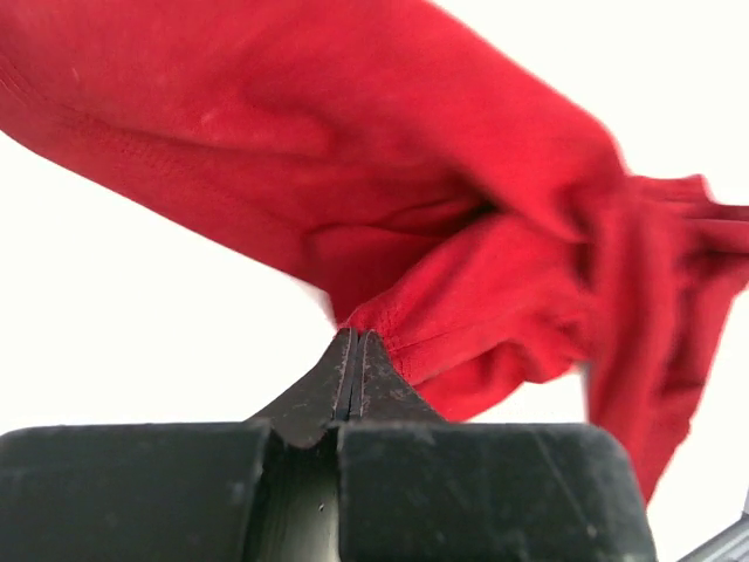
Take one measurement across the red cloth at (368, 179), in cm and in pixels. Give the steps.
Real size ≈ 14.0 cm
Edge pixels: (305, 278), (466, 29)
Apparent size = sqrt((466 - 305)^2 + (278 - 29)^2) = 297 px
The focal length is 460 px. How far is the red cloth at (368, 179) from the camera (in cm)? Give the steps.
Distance from the camera = focal length * real size / apparent size = 460 * 14.0 / 297 = 21.7 cm
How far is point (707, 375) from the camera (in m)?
0.379
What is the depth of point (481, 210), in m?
0.259
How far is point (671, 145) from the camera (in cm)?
35.5
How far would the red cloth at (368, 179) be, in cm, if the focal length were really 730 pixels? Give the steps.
Distance from the camera = focal length * real size / apparent size = 730 * 14.0 / 297 = 34.4 cm
